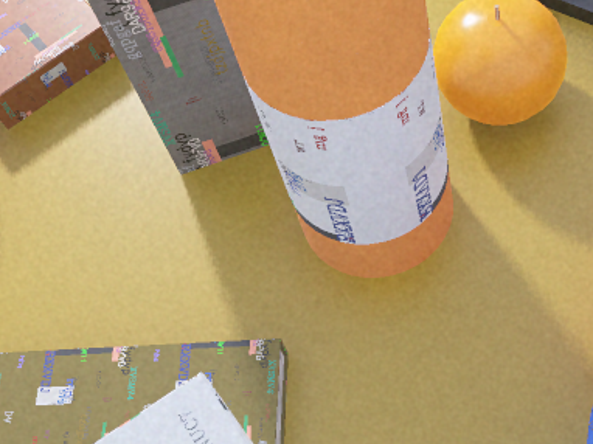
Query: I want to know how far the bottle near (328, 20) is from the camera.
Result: It's roughly 0.44 m from the lens.
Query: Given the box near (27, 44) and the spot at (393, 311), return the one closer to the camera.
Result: The spot at (393, 311) is closer to the camera.
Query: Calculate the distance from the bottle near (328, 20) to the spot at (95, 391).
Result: It comes to 0.26 m.
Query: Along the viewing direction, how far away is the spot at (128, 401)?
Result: Somewhere near 0.60 m.
